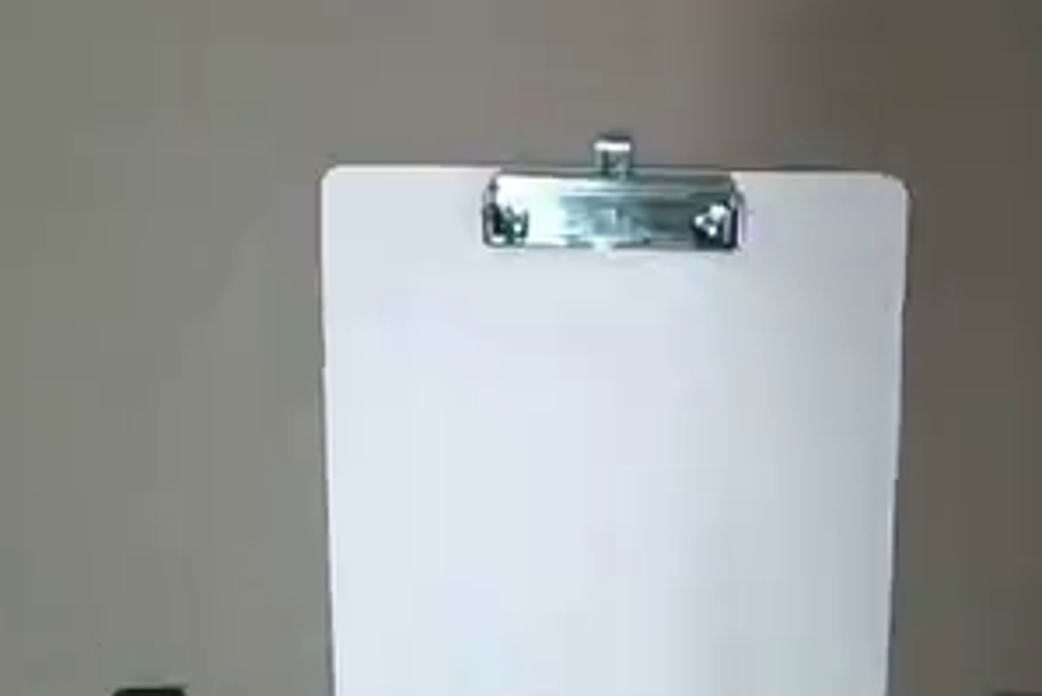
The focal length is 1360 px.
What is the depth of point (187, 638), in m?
0.542
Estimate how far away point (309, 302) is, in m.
0.523
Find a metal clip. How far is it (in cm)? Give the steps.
Position in the image: (613, 204)
Edges: (488, 189), (739, 194)
Size in the image = √((739 - 488)² + (194 - 189)²) = 251 px
Actual size ≈ 9.5 cm
Distance from the camera = focal length · actual size / size in the image = 1360 · 9.5 / 251 = 51.5 cm
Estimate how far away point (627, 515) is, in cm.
53.4
